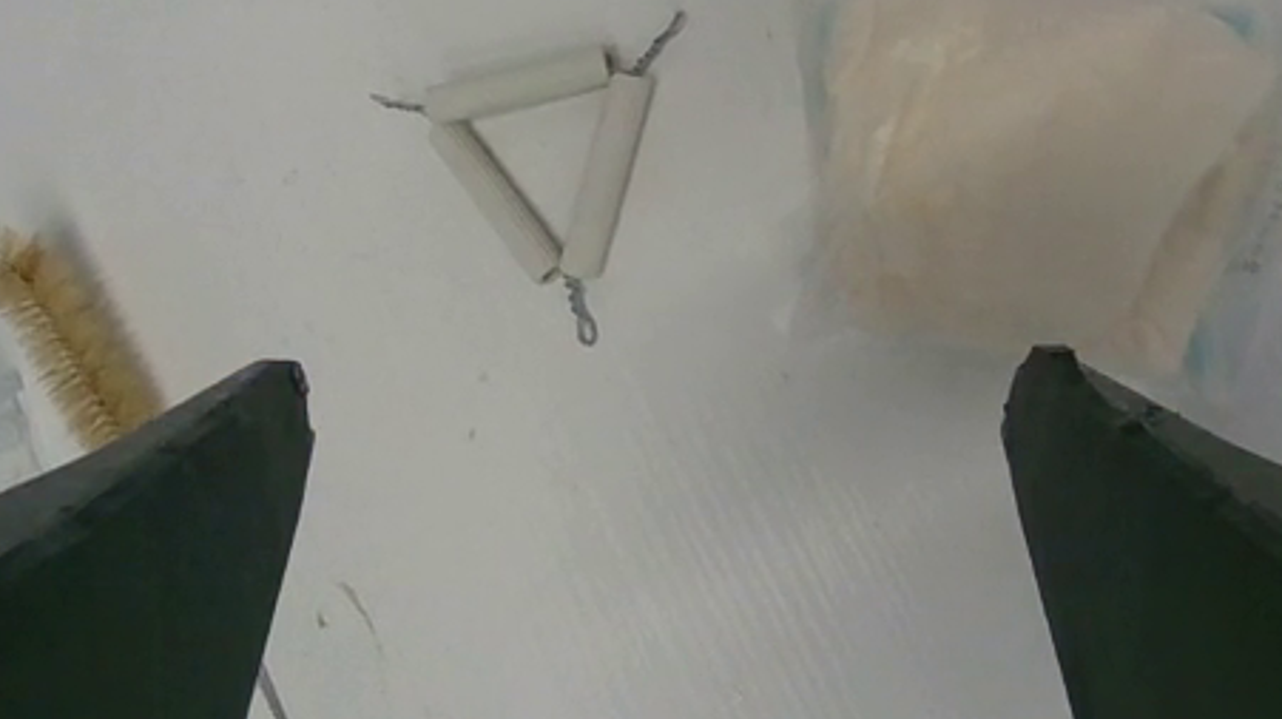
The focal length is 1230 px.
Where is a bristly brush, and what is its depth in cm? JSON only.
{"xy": [49, 299], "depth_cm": 41.3}
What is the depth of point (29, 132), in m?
0.441
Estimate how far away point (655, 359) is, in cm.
31.7
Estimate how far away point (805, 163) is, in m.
0.297
